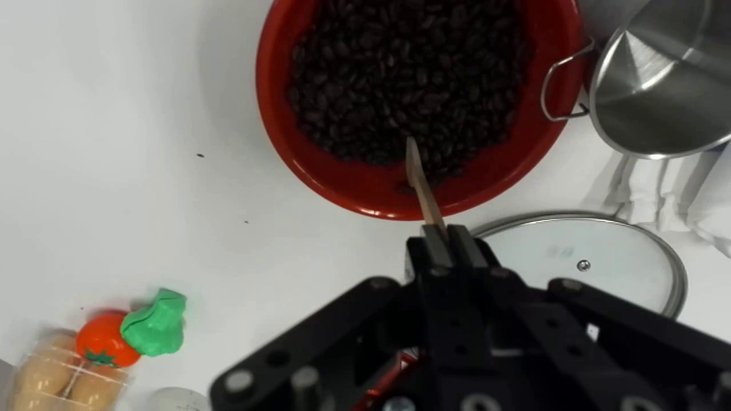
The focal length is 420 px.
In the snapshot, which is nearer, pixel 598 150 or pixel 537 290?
pixel 537 290

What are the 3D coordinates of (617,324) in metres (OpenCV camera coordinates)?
(0.065, 0.031, 0.108)

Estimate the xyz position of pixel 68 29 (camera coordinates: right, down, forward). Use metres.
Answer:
(-0.181, -0.108, 0.258)

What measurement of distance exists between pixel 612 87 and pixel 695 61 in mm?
42

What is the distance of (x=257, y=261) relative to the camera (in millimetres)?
374

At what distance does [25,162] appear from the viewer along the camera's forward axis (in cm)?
31.9

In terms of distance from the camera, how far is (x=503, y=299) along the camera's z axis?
0.384ft

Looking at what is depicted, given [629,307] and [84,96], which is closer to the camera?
[629,307]

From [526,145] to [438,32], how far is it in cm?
8.5

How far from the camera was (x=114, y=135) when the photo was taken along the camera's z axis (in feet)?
0.99

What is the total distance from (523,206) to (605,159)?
0.06 meters

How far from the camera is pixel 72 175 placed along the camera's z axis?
0.33 metres

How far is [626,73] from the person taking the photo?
25.5cm

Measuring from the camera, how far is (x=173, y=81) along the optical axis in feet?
0.90

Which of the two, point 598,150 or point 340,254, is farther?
point 340,254

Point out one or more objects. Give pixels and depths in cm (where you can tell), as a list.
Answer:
- spoon (421,191)
- orange bowl (337,191): 26.6 cm
- tomato (103,334): 39.8 cm

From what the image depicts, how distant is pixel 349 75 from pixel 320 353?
19.9 centimetres

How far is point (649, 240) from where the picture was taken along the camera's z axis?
335mm
